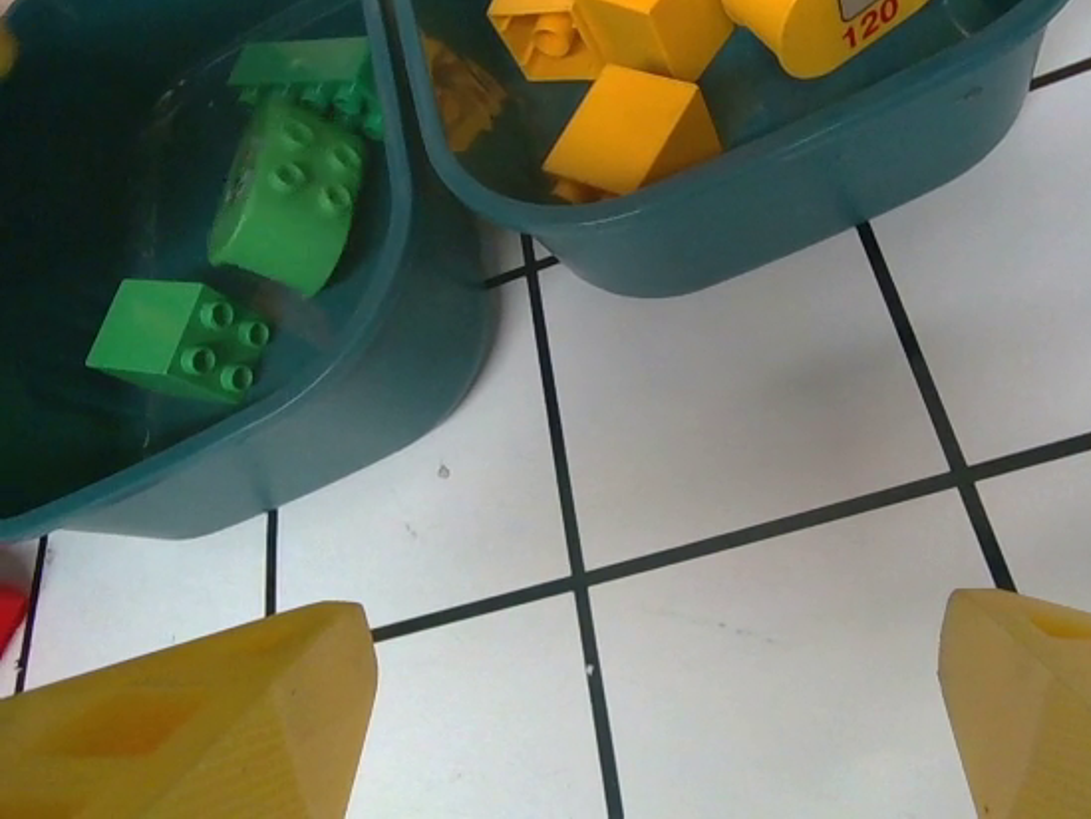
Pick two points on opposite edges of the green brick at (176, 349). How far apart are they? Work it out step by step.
Real size ≈ 3.8 cm
Edges: (161, 391), (201, 285)
Size in pixels = √((201 - 161)² + (391 - 285)²) = 113 px
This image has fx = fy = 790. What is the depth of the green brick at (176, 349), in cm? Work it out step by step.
Depth = focal length · real size / size in pixels = 790 · 3.8 / 113 = 26.6 cm
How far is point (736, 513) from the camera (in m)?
0.20
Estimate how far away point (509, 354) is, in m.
0.24
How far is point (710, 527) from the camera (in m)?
0.20
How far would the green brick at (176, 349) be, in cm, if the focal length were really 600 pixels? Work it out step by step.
Depth = focal length · real size / size in pixels = 600 · 3.8 / 113 = 20.2 cm
